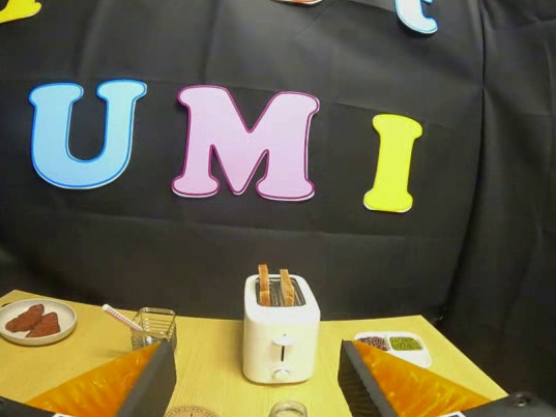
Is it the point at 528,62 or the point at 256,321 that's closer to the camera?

The closer one is the point at 256,321.

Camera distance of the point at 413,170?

Close to 0.868 m.

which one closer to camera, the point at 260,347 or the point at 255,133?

The point at 260,347 is in front.

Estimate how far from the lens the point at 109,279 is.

Somewhere near 0.771 m.

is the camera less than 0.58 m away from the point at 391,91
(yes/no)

No

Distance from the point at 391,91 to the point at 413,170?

roughly 0.253 m

